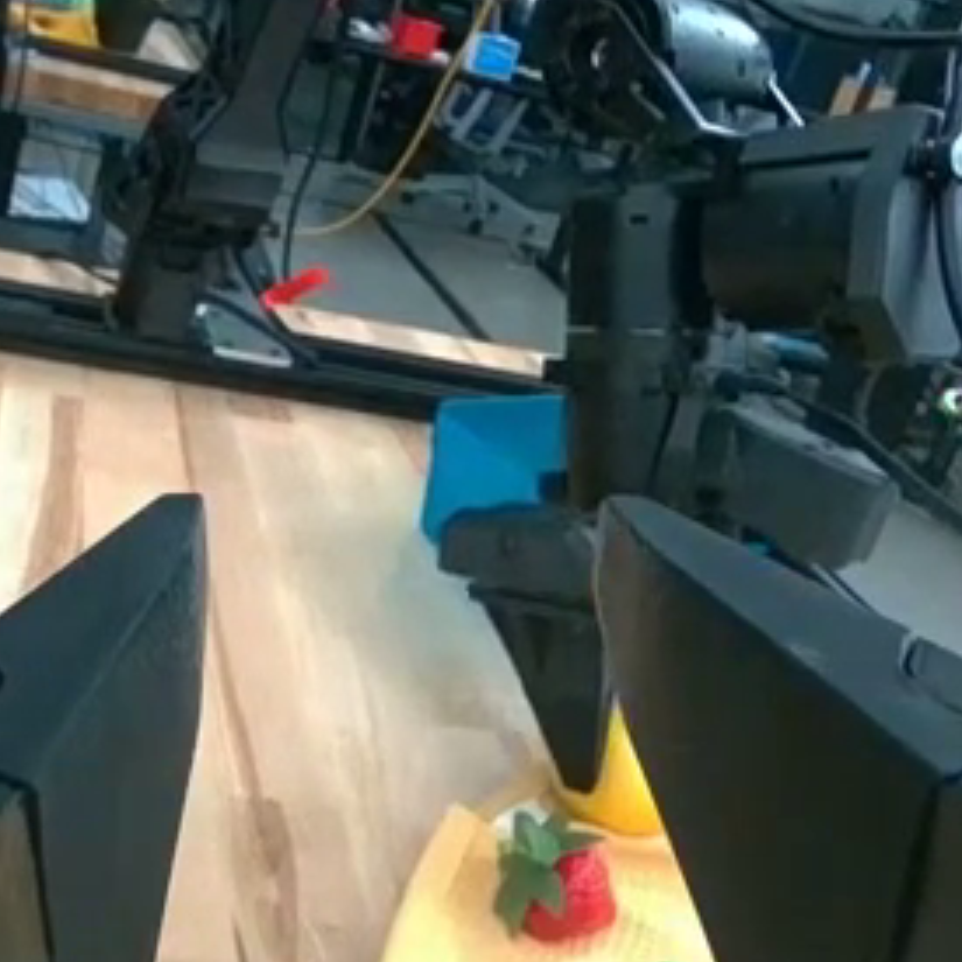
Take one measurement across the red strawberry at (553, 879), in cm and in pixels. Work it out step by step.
Actual size ≈ 3.2 cm
Edges: (502, 873), (610, 887)
Size in pixels = √((610 - 502)² + (887 - 873)²) = 109 px
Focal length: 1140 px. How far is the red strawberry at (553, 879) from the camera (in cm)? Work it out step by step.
Depth = focal length · actual size / size in pixels = 1140 · 3.2 / 109 = 33.5 cm
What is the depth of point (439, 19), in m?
4.40
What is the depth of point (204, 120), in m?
0.63
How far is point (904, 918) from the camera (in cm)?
6.3
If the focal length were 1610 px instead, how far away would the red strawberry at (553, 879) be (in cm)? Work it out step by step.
Depth = focal length · actual size / size in pixels = 1610 · 3.2 / 109 = 47.3 cm
